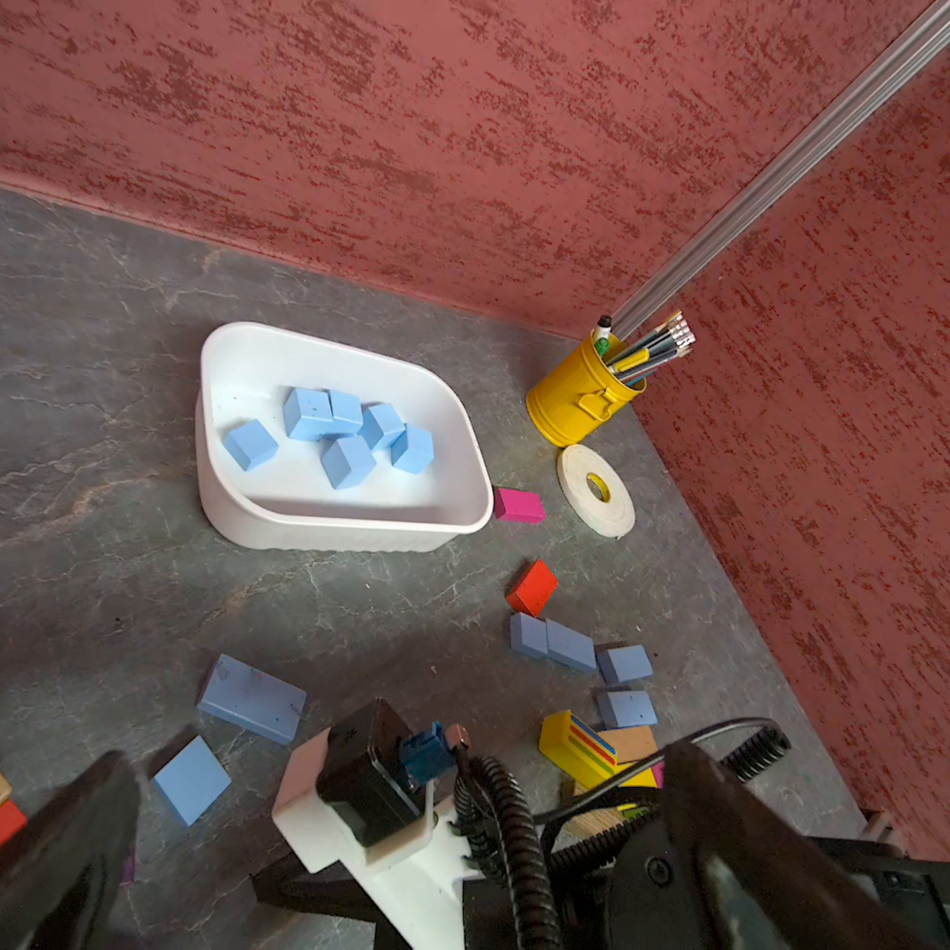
In standard image coordinates, where y grows downward, which of the blue block at column 245, row 697 or the blue cube at column 345, row 460 has the larger y value?
the blue block
When a scanner sweeps this picture from top to bottom, does it reach the blue block at column 245, row 697 later than the blue brick at column 250, row 443?
yes
Quick one, camera's view: which side of the blue cube at column 345, row 460 is farther from the gripper, right or left?
left
